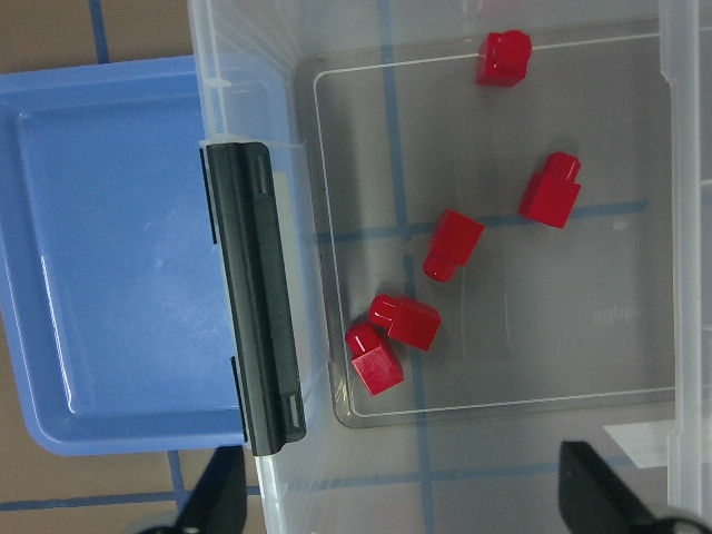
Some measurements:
max dimension of one of the blocks: 58 mm
one of the blocks physical width: 34 mm
